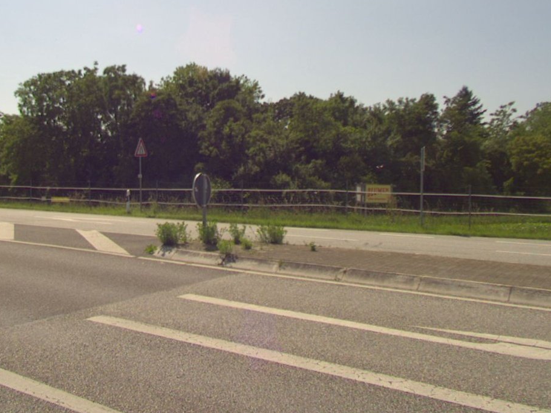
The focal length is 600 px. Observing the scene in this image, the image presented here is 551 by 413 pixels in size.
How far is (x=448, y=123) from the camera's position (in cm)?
7000

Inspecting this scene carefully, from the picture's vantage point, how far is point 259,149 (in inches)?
2136

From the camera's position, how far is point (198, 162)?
198 feet

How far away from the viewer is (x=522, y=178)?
75.5m

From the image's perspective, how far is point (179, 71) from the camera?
73.9 m

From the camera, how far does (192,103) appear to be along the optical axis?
66.3 m

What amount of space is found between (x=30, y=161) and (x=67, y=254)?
5594cm

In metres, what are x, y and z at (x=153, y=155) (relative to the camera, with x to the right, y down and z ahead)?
(-12.03, -4.92, 58.93)

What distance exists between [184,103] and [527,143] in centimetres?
3930

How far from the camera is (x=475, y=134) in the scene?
6694cm

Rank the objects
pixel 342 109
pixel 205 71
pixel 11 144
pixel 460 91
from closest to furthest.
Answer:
1. pixel 11 144
2. pixel 342 109
3. pixel 205 71
4. pixel 460 91

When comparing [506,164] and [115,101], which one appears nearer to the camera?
[115,101]

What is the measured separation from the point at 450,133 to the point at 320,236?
69806mm

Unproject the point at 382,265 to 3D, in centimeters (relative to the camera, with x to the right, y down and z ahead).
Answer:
(141, 77, 874)

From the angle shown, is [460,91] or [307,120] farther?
[460,91]

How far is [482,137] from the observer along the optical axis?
81.5 meters

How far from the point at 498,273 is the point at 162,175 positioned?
180ft

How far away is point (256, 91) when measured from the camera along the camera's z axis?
7357 cm

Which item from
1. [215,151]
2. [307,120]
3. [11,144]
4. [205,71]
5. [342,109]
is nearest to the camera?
[215,151]

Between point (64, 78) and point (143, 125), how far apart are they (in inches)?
456

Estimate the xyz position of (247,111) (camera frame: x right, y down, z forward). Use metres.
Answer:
(-3.01, -9.76, 64.06)

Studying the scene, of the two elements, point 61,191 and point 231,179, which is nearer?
point 231,179

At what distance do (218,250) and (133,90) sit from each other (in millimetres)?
59119
